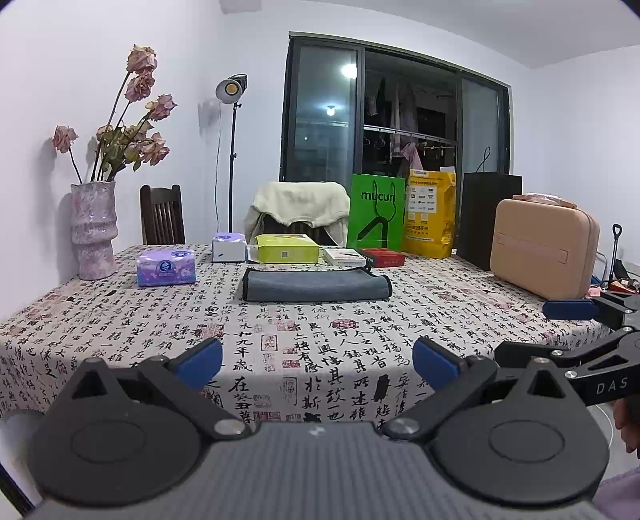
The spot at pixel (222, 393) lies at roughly 1.1 feet from the camera.
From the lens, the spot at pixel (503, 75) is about 7.5 feet away.
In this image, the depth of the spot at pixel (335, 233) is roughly 6.1 feet.
